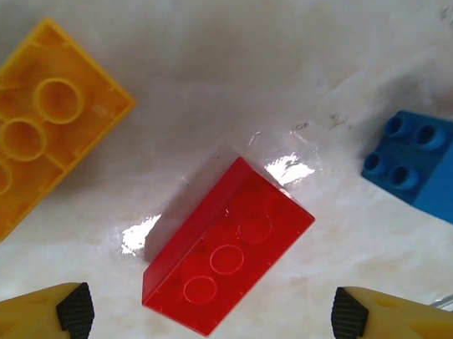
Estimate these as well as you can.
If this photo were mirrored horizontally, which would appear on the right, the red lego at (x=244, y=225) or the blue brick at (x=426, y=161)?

the red lego

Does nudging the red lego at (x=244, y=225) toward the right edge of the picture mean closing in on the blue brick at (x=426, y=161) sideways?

yes

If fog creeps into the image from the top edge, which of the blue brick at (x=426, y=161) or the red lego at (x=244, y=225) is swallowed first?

the blue brick

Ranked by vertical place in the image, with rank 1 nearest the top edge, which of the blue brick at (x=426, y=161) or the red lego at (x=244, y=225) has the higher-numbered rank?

the red lego

